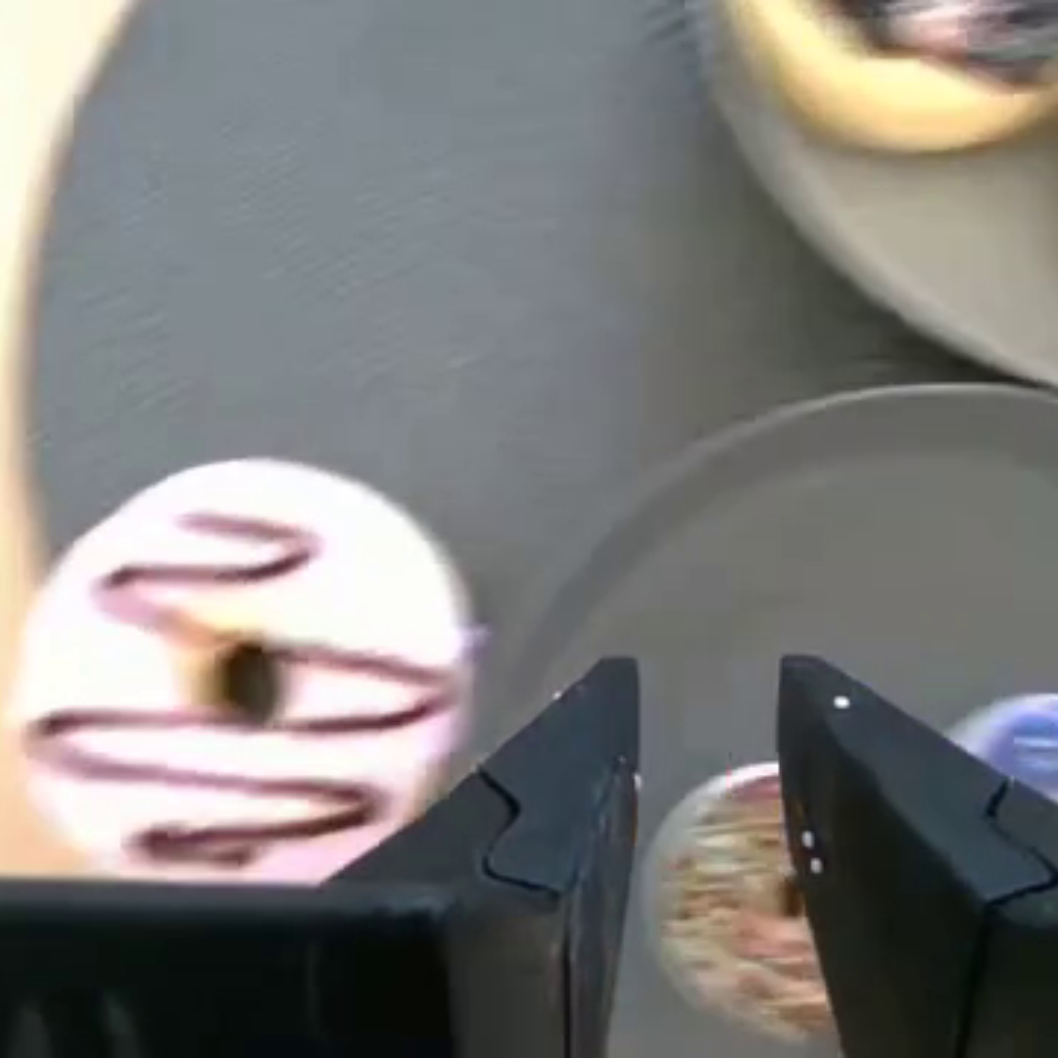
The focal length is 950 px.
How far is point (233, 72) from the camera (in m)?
0.221
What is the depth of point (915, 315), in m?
0.186
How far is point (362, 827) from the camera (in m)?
0.167
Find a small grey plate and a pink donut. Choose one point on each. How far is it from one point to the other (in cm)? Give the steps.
Small grey plate: pixel (985, 542), depth ≈ 19.7 cm
Pink donut: pixel (260, 568), depth ≈ 17.3 cm
Gap across the image ≈ 14.2 cm
Depth gap = 19.7 - 17.3 = 2.4 cm
Total distance = √(gap across the image² + depth gap²) = √(14.2² + 2.4²) = 14.4 cm
